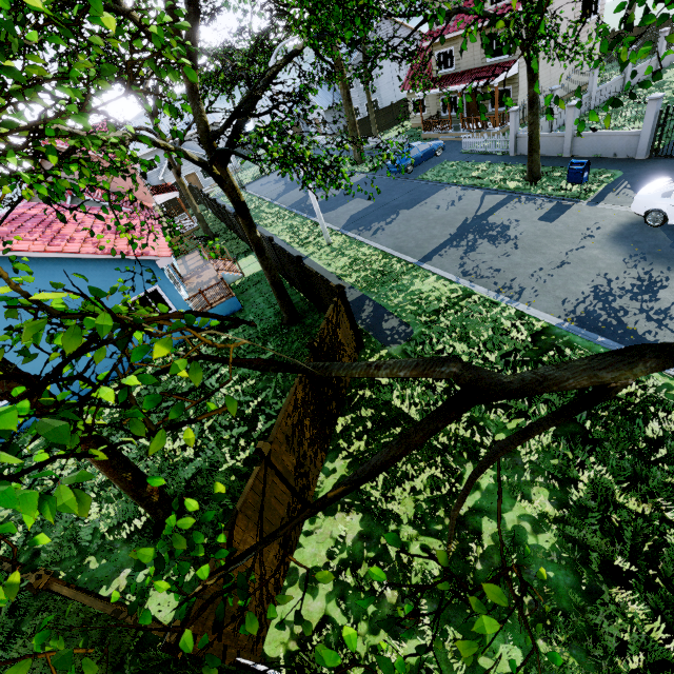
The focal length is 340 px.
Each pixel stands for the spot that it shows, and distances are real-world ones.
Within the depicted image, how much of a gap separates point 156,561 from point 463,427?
7542mm

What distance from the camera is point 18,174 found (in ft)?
10.8

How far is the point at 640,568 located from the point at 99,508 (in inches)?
499

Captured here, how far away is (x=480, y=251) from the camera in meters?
14.0

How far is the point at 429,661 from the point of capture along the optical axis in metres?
5.38

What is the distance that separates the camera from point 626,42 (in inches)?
130

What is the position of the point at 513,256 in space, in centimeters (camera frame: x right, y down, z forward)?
(684, -312, 1306)

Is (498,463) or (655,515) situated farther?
(655,515)

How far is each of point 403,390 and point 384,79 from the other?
44.3 metres

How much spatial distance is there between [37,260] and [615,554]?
697 inches

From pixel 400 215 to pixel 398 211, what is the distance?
0.69 m

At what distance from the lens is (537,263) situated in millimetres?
12266

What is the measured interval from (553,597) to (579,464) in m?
2.60

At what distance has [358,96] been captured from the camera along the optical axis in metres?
39.4

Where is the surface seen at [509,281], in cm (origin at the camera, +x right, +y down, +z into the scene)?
(615, -197, 1203)

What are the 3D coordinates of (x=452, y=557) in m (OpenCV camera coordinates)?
(2.16, 4.13, 6.31)

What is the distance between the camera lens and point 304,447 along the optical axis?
7867mm

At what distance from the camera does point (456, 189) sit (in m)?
19.7

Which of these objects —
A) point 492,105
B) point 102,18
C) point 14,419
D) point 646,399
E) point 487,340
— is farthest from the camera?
point 492,105

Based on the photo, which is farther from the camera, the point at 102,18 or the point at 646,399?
the point at 646,399

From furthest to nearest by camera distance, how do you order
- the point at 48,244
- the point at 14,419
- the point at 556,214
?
the point at 556,214
the point at 48,244
the point at 14,419

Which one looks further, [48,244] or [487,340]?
[48,244]

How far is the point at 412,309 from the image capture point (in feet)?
41.0
